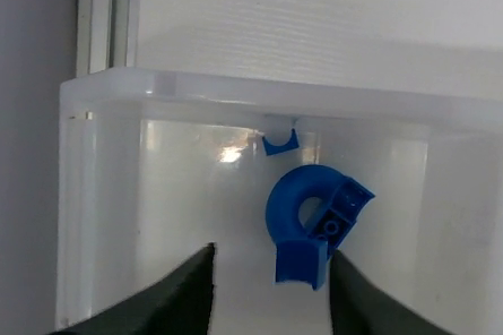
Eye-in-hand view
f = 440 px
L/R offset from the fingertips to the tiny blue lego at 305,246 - Right by 1.4 centimeters
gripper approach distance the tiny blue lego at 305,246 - 3.0 centimeters
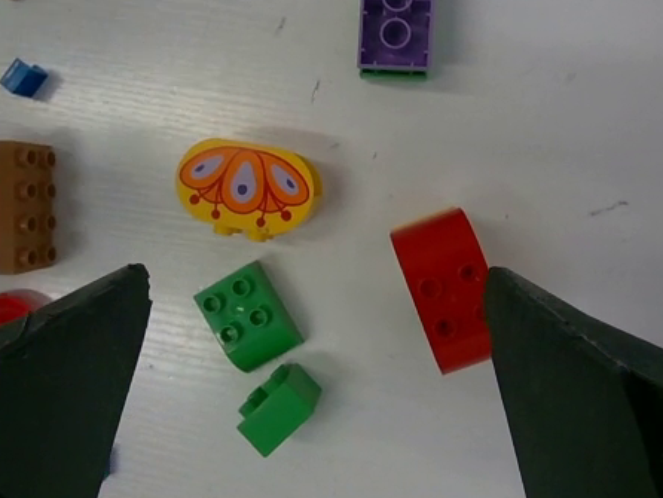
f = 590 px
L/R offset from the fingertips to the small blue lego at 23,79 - Left by 15.0 centimeters
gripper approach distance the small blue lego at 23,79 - 14.9 centimeters
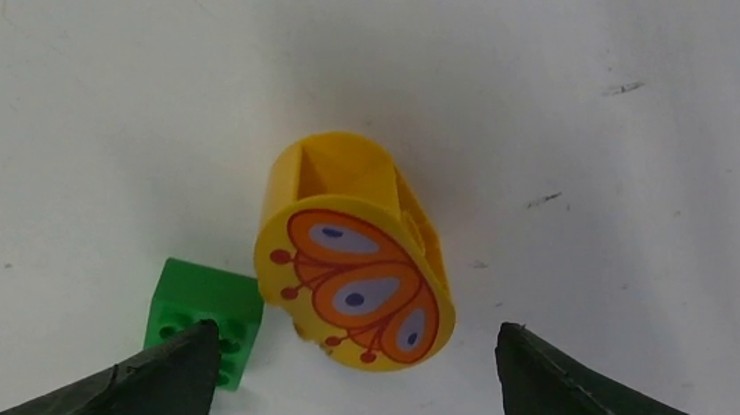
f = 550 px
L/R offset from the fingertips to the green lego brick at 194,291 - Left by 4.8 centimeters
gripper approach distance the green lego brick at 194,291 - 1.5 centimeters
